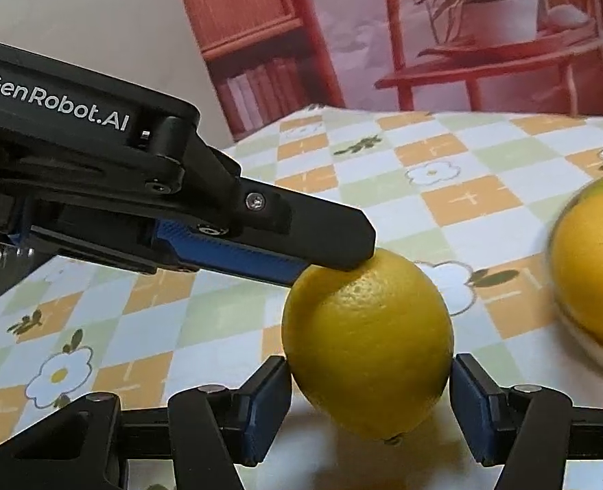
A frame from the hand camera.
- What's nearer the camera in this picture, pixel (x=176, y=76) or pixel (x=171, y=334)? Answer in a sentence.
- Pixel (x=171, y=334) is closest.
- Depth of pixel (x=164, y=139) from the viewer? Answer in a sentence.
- The depth is 4.1 in.
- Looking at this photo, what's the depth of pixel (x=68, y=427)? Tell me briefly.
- Somewhere near 3.2 in.
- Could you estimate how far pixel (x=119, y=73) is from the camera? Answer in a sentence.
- I'd estimate 45.5 in.
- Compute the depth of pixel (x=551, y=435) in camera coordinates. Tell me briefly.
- Somewhere near 2.8 in.
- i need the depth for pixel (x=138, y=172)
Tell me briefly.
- Looks like 4.0 in.
